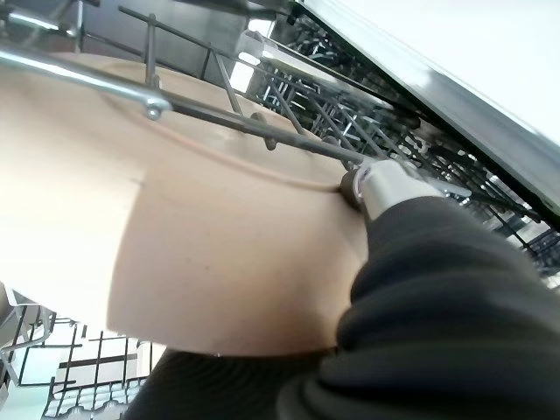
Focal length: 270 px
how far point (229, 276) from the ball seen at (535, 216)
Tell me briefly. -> I don't see a ball.
